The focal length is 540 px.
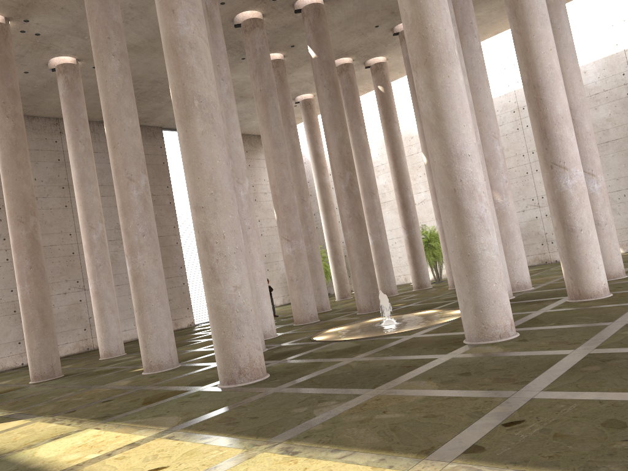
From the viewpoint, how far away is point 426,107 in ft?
29.3

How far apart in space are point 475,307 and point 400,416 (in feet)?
11.9

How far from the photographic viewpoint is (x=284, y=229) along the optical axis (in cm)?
1771

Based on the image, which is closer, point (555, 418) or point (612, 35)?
point (555, 418)

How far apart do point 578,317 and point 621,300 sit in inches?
68.3

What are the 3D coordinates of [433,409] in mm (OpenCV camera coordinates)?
(1206, 1758, 5499)

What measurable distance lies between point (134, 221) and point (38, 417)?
4736 mm

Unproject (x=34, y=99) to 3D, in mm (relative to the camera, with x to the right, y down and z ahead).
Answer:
(-11318, -5504, 22034)

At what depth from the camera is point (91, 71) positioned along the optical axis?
804 inches

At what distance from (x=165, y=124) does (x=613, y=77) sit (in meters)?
21.0

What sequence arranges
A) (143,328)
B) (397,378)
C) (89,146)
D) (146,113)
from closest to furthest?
(397,378) → (143,328) → (89,146) → (146,113)

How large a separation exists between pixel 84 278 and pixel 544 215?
2095 centimetres

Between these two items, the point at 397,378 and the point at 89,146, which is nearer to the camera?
the point at 397,378

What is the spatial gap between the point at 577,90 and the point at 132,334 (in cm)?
2063

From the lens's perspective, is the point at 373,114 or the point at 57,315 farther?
the point at 373,114

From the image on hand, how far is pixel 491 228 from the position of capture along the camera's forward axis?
8718 millimetres

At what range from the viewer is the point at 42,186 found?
23470 mm

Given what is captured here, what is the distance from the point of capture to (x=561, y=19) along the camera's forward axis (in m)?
14.4

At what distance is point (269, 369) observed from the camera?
985 cm

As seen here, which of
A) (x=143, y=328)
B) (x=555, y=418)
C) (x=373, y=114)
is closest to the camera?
(x=555, y=418)

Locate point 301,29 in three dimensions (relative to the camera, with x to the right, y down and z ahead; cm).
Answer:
(-47, -763, 2018)

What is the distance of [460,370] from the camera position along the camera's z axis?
7.01 m

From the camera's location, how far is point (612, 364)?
234 inches
